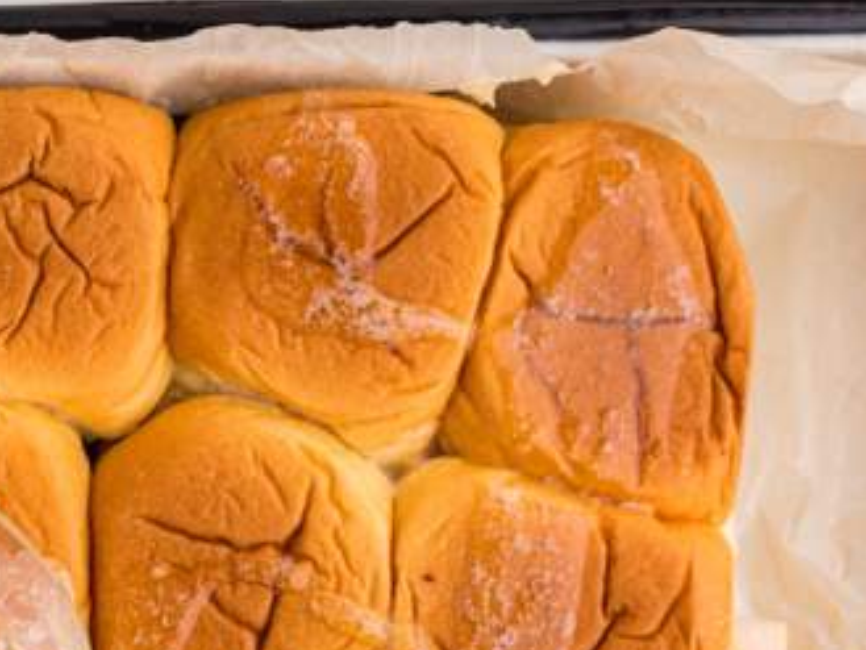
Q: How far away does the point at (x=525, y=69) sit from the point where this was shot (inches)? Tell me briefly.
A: It's 23.1in away.
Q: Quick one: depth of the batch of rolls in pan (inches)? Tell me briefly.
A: Depth: 22.8in.
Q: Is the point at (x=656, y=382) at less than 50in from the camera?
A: Yes
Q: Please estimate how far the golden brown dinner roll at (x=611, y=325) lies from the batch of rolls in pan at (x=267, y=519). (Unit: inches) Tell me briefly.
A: Around 2.6in, point to point.
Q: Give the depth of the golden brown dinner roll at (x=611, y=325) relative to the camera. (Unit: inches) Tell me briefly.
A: Estimated at 22.9in.
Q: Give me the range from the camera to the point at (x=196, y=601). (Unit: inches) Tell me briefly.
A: Roughly 22.8in from the viewpoint.
